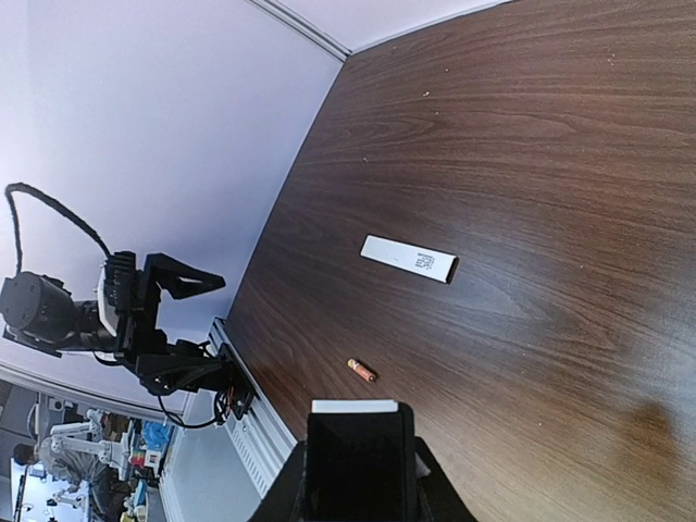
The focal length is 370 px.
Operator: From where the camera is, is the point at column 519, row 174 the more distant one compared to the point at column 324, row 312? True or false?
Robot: false
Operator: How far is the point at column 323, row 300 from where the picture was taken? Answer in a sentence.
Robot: The z-distance from the camera to the point at column 323, row 300 is 20.6 inches.
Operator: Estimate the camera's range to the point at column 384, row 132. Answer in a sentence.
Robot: The camera sees the point at column 384, row 132 at a depth of 21.9 inches.
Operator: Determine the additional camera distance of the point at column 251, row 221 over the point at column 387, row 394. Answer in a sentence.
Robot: Compared with the point at column 387, row 394, the point at column 251, row 221 is farther from the lens by 17.9 inches.
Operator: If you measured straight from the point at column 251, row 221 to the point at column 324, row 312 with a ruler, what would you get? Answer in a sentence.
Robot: Between the point at column 251, row 221 and the point at column 324, row 312, the distance is 16.0 inches.
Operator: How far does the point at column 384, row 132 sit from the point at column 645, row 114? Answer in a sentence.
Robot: The Euclidean distance from the point at column 645, row 114 to the point at column 384, row 132 measures 15.2 inches.
